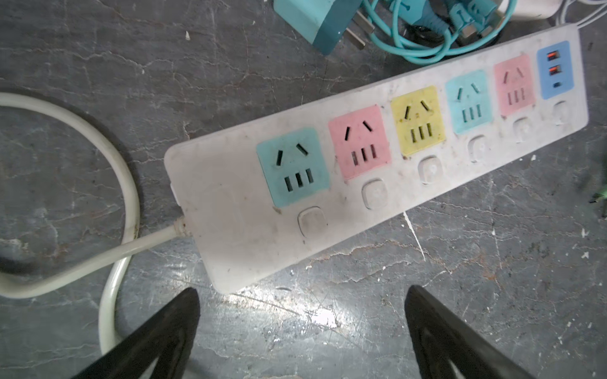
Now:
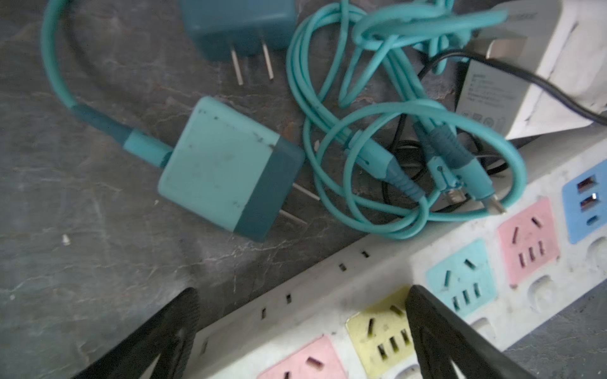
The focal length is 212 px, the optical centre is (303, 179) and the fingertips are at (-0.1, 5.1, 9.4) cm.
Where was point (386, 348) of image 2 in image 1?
[416, 133]
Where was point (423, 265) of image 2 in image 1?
[445, 75]
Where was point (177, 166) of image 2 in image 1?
out of view
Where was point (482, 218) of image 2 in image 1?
[485, 53]
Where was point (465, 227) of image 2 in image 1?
[473, 58]
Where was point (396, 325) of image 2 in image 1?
[424, 117]
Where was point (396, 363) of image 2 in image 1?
[421, 149]
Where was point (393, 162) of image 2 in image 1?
[427, 4]
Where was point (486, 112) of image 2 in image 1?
out of view
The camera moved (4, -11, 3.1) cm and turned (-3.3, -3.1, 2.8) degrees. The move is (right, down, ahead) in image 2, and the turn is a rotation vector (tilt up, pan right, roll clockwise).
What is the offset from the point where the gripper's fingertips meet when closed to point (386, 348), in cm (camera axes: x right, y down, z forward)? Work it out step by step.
Match in image 1: (416, 133)
Lens distortion: small
With the camera's turn undone = (416, 133) rotated by (3.3, 3.1, -2.8) degrees = (430, 112)
Shift in y = 112 - 348 = -236 px
Pixels from centre = 112 - 179 = -67 px
Depth = (focal length · move down - pixels from centre · move ahead) / shift = (212 · (-11) - (-67) · 3.1) / (-236) = (-2332 - (-207.7)) / (-236) = -2124.3 / (-236) = 9.0 cm
Right of the camera ≈ 3.5 cm
Down from the camera ≈ 6.7 cm
From the fingertips = (right, down, depth) - fingertips = (3.5, 6.7, 9.0) - (-0.1, 5.1, 9.4) = (3.6, 1.6, -0.4) cm
Between the fingers? maybe
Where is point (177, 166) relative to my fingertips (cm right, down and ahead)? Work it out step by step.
Match in image 1: out of view, so can't triangulate
Estimated depth ≈ 7.8 cm
Right of the camera = (x - centre x) · depth / focal length = (177 - 303) · 7.8 / 212 = -4.6 cm
Down from the camera = (y - centre y) · depth / focal length = (166 - 179) · 7.8 / 212 = -0.5 cm
From the fingertips = (right, down, depth) - fingertips = (-4.6, -0.5, 7.8) - (-0.1, 5.1, 9.4) = (-4.5, -5.6, -1.6) cm
Between the fingers? no
